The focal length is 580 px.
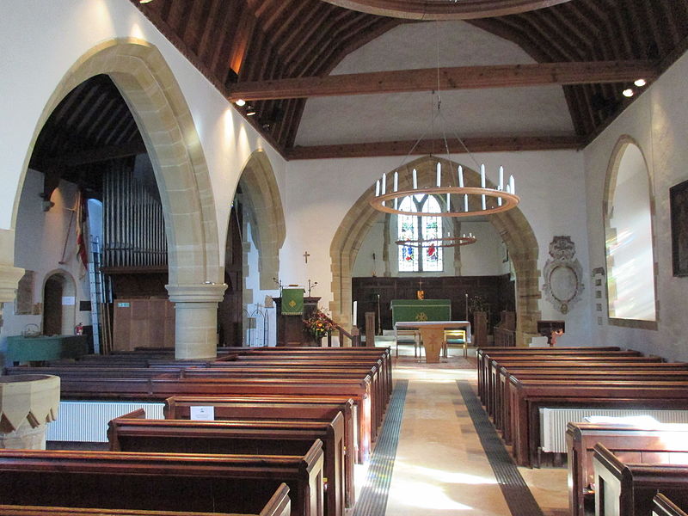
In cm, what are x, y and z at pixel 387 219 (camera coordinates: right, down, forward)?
(143, -126, 1914)

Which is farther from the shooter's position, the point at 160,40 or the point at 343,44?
the point at 343,44

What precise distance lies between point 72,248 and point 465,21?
8201 millimetres

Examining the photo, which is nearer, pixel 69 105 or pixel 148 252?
pixel 69 105

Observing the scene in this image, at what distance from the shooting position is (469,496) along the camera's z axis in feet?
12.1

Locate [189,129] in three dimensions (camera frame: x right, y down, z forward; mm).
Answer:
(-1777, -1480, 6676)

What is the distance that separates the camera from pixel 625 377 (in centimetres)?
492

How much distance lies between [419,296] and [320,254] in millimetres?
7266

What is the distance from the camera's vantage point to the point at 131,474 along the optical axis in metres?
2.20

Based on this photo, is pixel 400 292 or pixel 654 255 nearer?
pixel 654 255

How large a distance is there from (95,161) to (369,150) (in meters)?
4.88

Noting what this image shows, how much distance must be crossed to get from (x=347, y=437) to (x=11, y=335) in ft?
24.9

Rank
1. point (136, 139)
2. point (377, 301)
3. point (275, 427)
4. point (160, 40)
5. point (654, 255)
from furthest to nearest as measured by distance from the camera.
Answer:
point (377, 301)
point (136, 139)
point (654, 255)
point (160, 40)
point (275, 427)

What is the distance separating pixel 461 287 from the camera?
18484 millimetres

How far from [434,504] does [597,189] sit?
790cm

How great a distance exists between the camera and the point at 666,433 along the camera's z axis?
289 centimetres

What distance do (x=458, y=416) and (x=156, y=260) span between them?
6572 millimetres

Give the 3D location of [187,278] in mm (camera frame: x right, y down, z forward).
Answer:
(-1928, 250, 7164)

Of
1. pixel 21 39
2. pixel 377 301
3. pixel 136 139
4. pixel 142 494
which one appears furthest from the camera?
pixel 377 301

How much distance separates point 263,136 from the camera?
9633mm

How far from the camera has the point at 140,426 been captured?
2934mm

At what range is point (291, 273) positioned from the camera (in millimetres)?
11375

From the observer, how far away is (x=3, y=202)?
3830 mm
